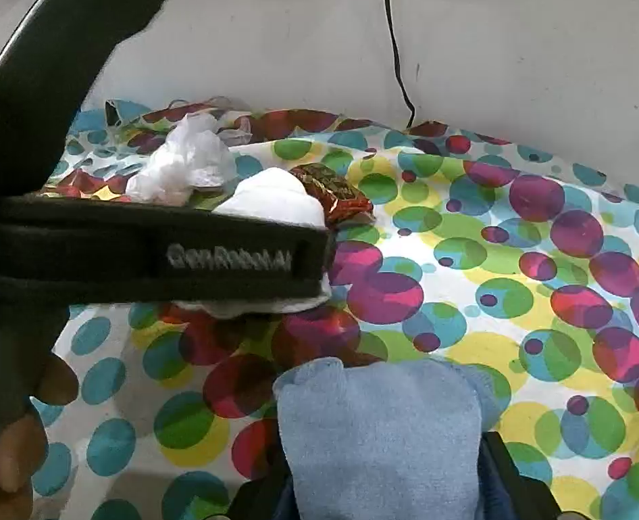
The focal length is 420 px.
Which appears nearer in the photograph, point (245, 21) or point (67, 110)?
point (67, 110)

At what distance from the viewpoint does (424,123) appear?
11.21 inches

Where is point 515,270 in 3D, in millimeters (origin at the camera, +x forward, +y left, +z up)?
(173, -87, -3)

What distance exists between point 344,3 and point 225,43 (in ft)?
0.38

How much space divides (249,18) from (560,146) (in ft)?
0.83

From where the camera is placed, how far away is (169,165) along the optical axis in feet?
0.77

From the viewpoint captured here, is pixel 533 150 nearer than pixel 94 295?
No

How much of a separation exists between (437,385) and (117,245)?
84 millimetres

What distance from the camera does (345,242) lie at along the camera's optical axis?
0.20 metres

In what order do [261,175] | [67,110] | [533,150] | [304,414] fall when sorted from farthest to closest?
[533,150]
[261,175]
[304,414]
[67,110]

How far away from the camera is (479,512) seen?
0.263 ft

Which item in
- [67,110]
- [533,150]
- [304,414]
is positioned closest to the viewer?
[67,110]

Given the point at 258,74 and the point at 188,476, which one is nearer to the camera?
the point at 188,476

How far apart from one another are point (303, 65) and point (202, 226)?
0.26 meters

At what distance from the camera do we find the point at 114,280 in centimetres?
7.4

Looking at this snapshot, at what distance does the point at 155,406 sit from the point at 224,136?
0.18 metres

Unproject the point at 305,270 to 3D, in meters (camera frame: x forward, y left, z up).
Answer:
(0.111, 0.004, -0.003)

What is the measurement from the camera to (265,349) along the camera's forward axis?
0.16 m

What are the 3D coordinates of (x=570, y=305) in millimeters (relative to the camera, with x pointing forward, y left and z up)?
(152, -105, -16)

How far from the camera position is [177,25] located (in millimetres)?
328

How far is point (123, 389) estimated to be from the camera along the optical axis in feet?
0.51

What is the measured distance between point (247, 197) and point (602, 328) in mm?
160

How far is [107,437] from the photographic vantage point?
13.9 centimetres
